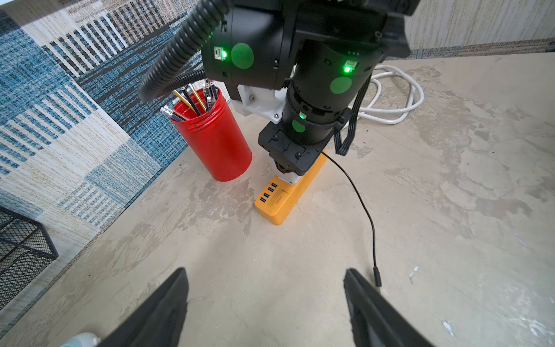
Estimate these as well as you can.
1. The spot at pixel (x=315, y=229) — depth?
The camera is 11.6 in from the spot at pixel (x=315, y=229).
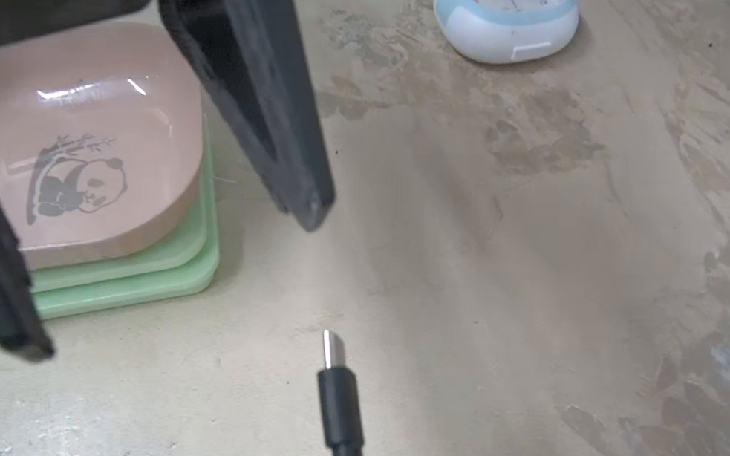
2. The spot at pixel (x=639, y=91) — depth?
The camera is 15.6 in from the spot at pixel (x=639, y=91).
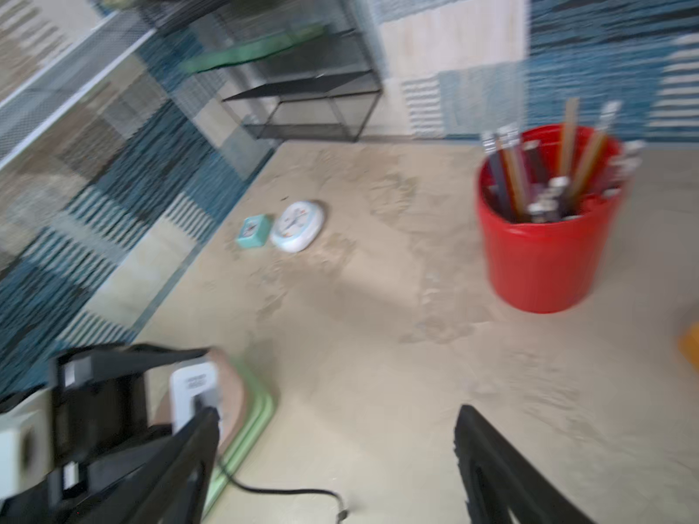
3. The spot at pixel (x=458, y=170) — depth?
The camera is 19.8 in from the spot at pixel (x=458, y=170).
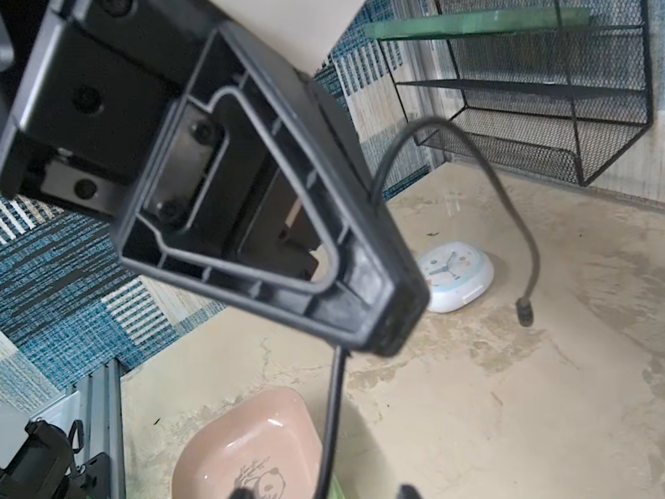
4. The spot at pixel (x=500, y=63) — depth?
The camera is 26.9 in from the spot at pixel (x=500, y=63).
